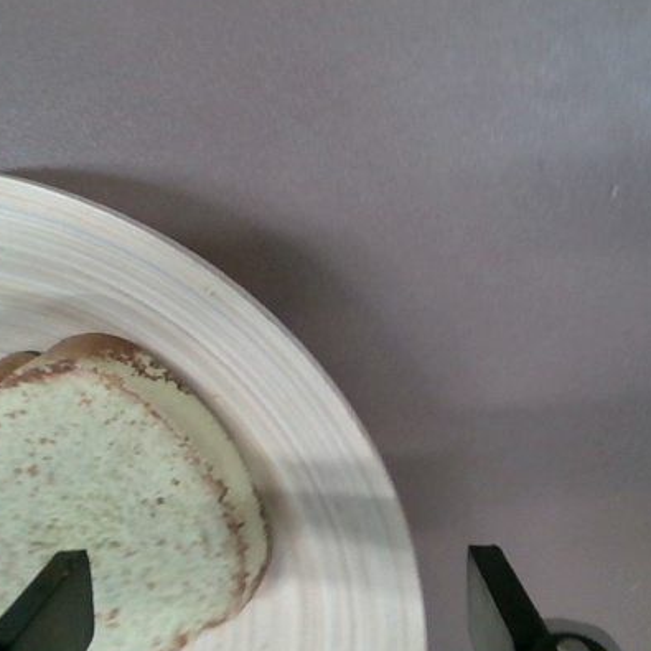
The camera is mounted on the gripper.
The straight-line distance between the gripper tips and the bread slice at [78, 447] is 7 centimeters.
